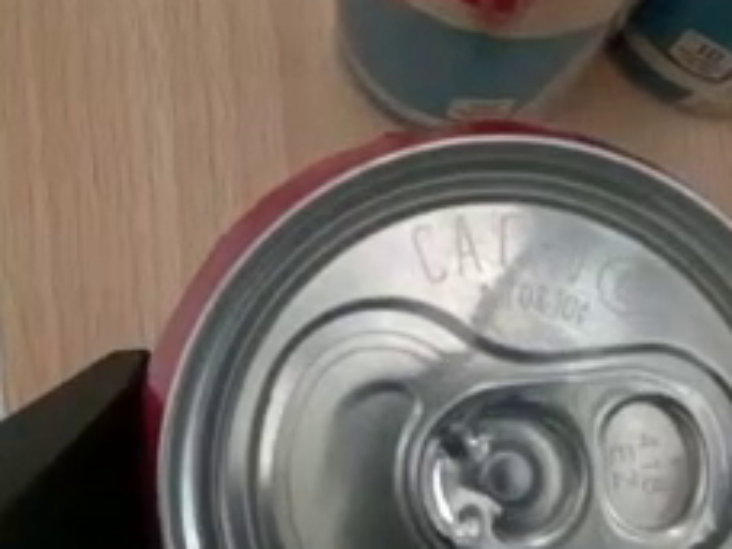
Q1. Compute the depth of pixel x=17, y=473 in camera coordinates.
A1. 77 millimeters

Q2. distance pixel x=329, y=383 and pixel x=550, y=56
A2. 90 millimeters

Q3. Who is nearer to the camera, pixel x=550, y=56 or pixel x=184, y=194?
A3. Pixel x=550, y=56

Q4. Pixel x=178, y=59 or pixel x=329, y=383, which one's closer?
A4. Pixel x=329, y=383

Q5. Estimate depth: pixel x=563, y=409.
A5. 91 millimeters

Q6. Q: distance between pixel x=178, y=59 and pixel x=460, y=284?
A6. 139 millimeters

